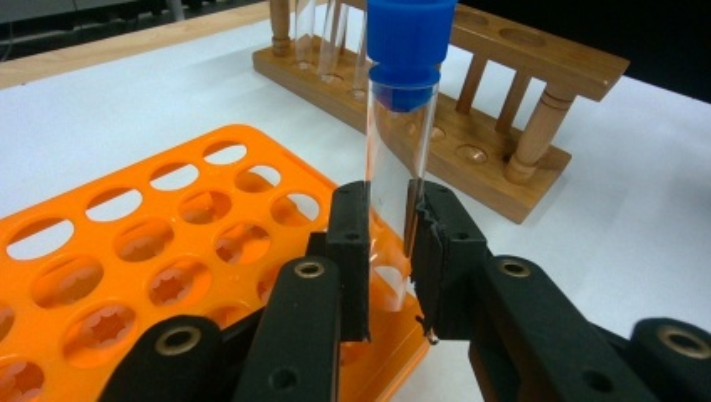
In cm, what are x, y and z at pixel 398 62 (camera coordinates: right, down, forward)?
(0.7, -2.3, 6.1)

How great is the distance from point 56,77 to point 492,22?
30.8 centimetres

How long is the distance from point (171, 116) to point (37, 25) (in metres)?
1.938

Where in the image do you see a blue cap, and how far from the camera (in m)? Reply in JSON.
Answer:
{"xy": [404, 64], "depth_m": 0.061}

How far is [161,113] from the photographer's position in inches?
9.86

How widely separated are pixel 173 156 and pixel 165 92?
5.99 inches

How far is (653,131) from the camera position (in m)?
0.284

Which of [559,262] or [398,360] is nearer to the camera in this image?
[398,360]

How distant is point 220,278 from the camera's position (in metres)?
0.110

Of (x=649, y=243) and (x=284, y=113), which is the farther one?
(x=284, y=113)

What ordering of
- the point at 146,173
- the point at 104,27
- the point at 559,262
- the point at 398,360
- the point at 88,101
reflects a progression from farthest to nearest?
the point at 104,27, the point at 88,101, the point at 559,262, the point at 146,173, the point at 398,360

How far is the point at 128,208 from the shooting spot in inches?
7.47

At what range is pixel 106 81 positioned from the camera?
0.274 meters

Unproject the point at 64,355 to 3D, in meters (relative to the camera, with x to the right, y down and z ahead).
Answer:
(-0.074, 0.039, 0.091)

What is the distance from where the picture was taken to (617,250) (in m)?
0.194

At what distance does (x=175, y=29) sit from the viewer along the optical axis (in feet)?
1.307

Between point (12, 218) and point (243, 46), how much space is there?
0.263 meters

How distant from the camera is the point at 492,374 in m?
0.065
